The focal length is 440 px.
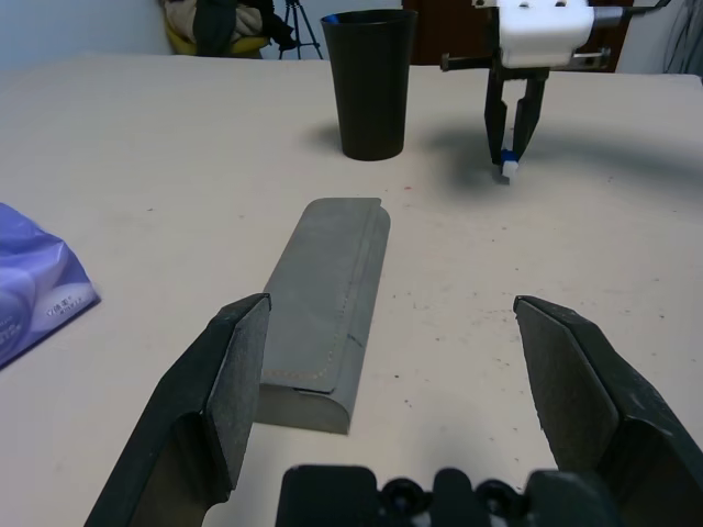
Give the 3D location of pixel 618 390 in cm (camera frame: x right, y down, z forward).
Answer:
(4.8, 2.2, 7.7)

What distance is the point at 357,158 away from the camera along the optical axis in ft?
1.304

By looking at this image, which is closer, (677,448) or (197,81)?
(677,448)

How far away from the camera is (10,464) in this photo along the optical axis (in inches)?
6.91

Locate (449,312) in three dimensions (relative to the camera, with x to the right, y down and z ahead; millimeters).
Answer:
(52, 25, 232)

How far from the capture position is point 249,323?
104mm

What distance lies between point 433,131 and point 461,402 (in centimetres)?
33.1

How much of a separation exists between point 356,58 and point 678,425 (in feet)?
1.084

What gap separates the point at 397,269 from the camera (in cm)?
26.5

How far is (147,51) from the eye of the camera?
1.558m

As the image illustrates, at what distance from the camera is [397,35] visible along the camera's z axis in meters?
0.328

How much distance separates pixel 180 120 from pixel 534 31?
431 millimetres

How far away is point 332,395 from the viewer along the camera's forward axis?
16.8 cm

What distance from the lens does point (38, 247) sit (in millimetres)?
219

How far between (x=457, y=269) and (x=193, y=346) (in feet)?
0.645

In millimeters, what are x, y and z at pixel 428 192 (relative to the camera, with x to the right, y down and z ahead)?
(60, -58, 342)

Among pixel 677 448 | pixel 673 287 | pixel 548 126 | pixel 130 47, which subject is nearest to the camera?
pixel 677 448

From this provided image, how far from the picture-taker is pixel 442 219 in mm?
309

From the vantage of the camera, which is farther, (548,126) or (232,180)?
(548,126)

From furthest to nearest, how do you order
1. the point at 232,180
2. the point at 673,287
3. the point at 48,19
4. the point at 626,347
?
1. the point at 48,19
2. the point at 232,180
3. the point at 673,287
4. the point at 626,347

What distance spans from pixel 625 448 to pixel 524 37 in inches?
8.90

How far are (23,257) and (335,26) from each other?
0.263m

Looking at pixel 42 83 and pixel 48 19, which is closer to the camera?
pixel 42 83
